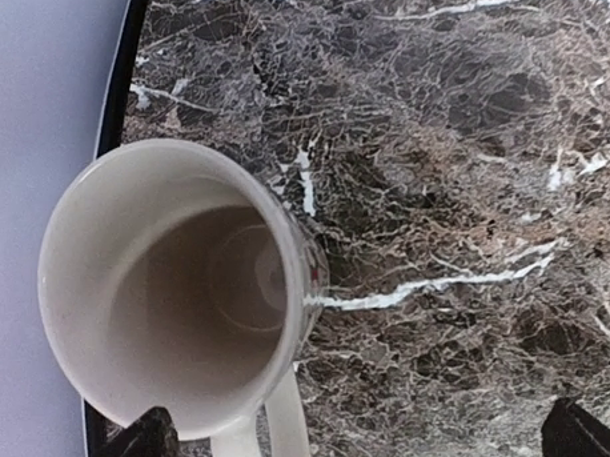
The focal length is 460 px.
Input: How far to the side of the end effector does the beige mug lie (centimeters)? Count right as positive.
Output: -9.0
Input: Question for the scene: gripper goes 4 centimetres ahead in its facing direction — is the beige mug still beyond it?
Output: Yes.
